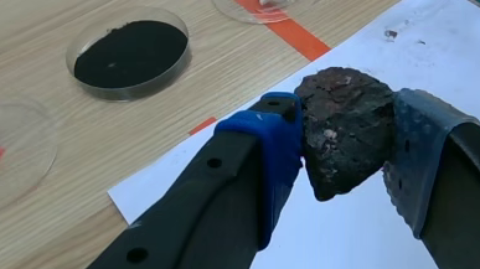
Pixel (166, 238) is 171 mm above the tabletop.
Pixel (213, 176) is 162 mm above the tabletop.
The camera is 244 mm above the tabletop.
